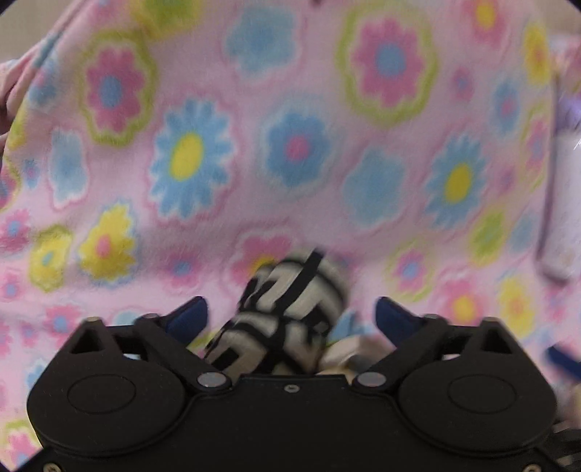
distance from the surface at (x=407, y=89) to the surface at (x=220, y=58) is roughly twelve centimetres
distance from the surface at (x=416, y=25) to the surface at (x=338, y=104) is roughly nine centimetres
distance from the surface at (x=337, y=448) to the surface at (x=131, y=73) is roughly twenty-one centimetres
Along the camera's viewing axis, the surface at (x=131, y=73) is thirteen centimetres out.
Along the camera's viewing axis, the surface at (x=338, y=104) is fifteen centimetres out.
